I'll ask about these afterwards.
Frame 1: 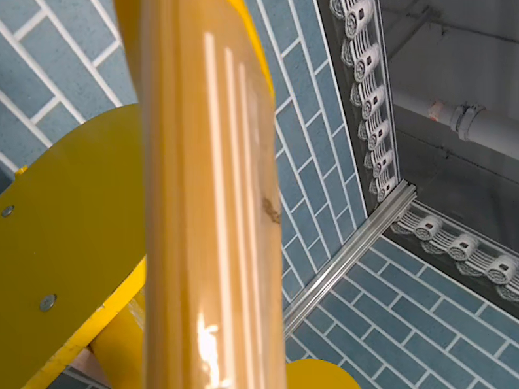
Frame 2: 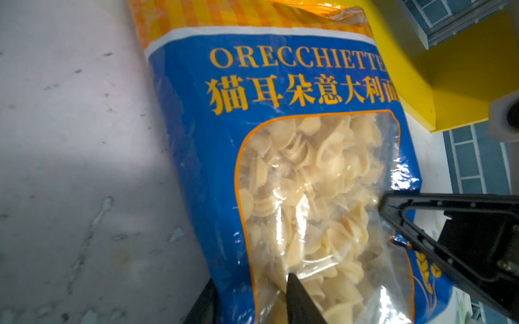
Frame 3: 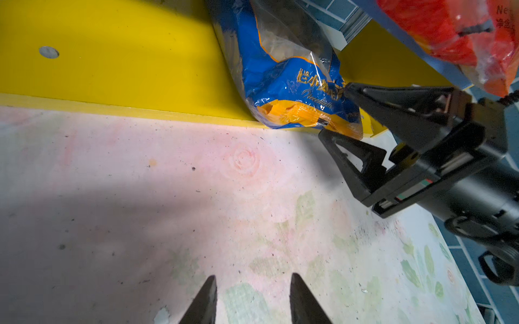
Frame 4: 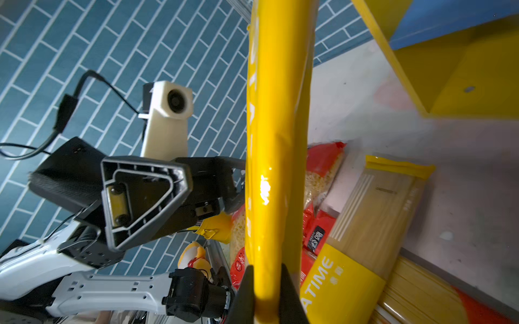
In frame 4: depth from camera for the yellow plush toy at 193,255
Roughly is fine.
24 inches
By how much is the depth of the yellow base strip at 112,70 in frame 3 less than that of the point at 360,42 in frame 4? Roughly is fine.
16 inches
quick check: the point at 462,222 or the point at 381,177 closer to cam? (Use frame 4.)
the point at 462,222
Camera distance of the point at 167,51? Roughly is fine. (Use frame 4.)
23 inches
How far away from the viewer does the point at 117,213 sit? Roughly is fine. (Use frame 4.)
5 inches
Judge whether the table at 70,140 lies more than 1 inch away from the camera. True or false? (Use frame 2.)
true
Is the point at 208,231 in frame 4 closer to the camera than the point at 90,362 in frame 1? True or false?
false
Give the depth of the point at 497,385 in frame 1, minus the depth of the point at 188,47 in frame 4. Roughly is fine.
5 inches
